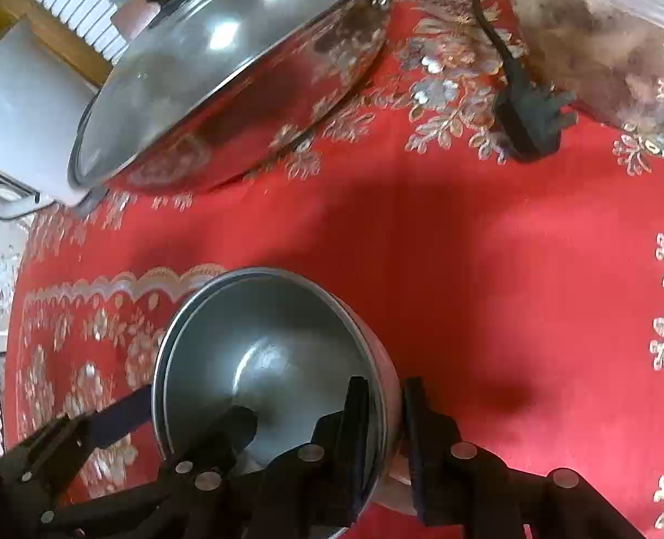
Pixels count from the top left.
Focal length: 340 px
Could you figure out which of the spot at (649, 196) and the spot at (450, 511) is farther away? Looks like the spot at (649, 196).
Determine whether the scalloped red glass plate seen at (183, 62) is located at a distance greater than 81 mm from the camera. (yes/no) I can't spot any scalloped red glass plate.
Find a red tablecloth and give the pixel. (510, 280)
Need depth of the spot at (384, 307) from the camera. Looks like 141 mm.
